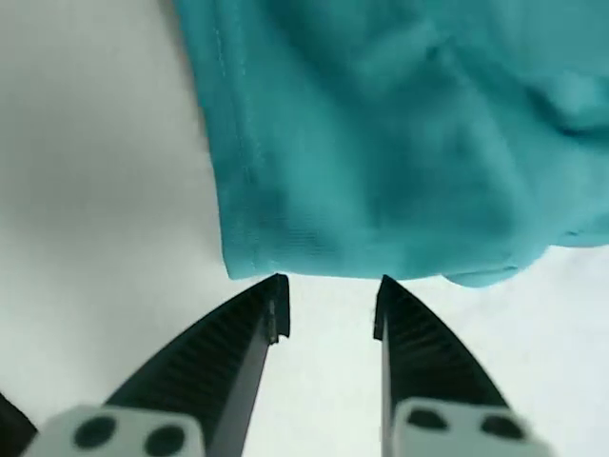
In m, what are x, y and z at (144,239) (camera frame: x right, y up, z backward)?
(-0.058, -0.004, -0.148)

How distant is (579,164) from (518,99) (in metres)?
0.029

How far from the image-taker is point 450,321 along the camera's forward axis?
6.29 inches

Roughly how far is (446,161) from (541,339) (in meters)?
0.083

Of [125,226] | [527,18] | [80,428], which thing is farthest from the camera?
[125,226]

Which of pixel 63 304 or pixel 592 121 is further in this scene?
pixel 63 304

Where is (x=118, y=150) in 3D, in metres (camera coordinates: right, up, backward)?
(-0.061, 0.024, -0.135)

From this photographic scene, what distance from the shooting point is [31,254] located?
0.493ft

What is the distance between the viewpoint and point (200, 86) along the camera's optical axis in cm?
12.7

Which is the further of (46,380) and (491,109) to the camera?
(46,380)

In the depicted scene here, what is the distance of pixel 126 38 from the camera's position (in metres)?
0.122

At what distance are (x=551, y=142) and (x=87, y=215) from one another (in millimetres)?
150

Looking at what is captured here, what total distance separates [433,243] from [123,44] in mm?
112

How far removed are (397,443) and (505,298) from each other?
10.2cm

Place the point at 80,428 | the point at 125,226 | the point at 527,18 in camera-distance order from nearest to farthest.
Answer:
the point at 80,428, the point at 527,18, the point at 125,226

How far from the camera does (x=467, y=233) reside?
139 mm

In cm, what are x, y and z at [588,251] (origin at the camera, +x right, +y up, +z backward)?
(9.4, -0.8, -14.7)

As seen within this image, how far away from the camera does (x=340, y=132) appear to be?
132mm

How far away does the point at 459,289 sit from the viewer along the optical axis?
0.506 ft

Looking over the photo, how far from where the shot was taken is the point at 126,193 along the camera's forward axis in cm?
14.1

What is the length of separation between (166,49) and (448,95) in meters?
0.082

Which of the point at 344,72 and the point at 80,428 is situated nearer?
the point at 80,428

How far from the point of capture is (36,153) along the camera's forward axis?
0.135 meters
